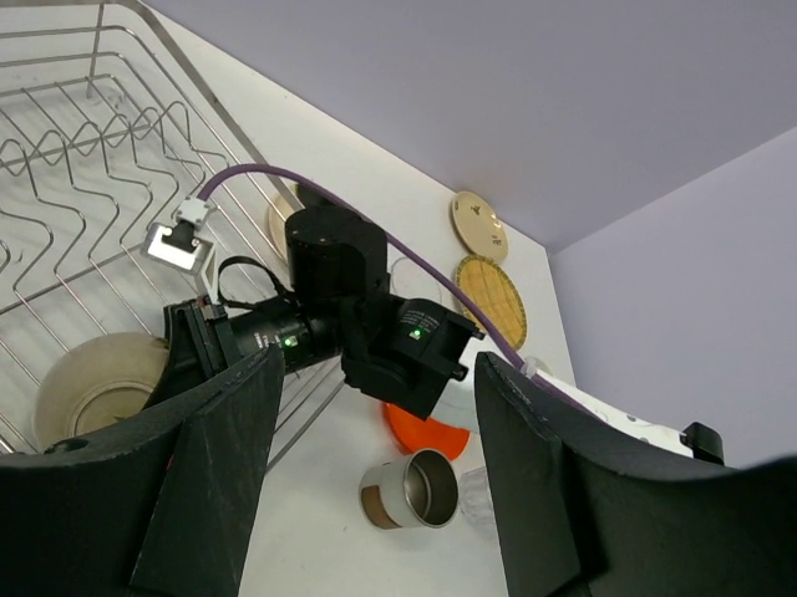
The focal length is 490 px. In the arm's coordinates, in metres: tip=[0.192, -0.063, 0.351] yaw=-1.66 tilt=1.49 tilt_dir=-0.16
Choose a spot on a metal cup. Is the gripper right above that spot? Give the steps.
Metal cup: at (405, 491)
Going straight down, the gripper lands at: (89, 507)
Error right in the picture ≈ 0.247 m
Error up in the picture ≈ 0.036 m
Picture right, in the arm's axes = (cos(yaw), sin(yaw)) = (cos(-1.66), sin(-1.66)) = (-0.089, -0.996)
Picture up, in the arm's axes = (-sin(yaw), cos(yaw)) = (0.996, -0.089)
Move = error right · picture right + error up · picture up = 0.247 · (-0.089, -0.996) + 0.036 · (0.996, -0.089) = (0.014, -0.249) m
Target = tip + move = (0.192, -0.063) + (0.014, -0.249) = (0.206, -0.312) m
Distance to move = √(0.014² + (-0.249)²) = 0.249 m
Lined up (within 0.02 m)? 0.249 ≥ 0.02, so no
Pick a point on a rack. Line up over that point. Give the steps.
Rack: at (85, 310)
Going straight down, the gripper lands at: (89, 507)
Error right in the picture ≈ -0.054 m
Error up in the picture ≈ 0.152 m
Picture right, in the arm's axes = (cos(yaw), sin(yaw)) = (cos(-1.66), sin(-1.66)) = (-0.089, -0.996)
Picture up, in the arm's axes = (-sin(yaw), cos(yaw)) = (0.996, -0.089)
Move = error right · picture right + error up · picture up = -0.054 · (-0.089, -0.996) + 0.152 · (0.996, -0.089) = (0.156, 0.040) m
Target = tip + move = (0.192, -0.063) + (0.156, 0.040) = (0.348, -0.023) m
Distance to move = √(0.156² + 0.040²) = 0.161 m
Lined up before moving (within 0.02 m)? 0.161 ≥ 0.02, so no
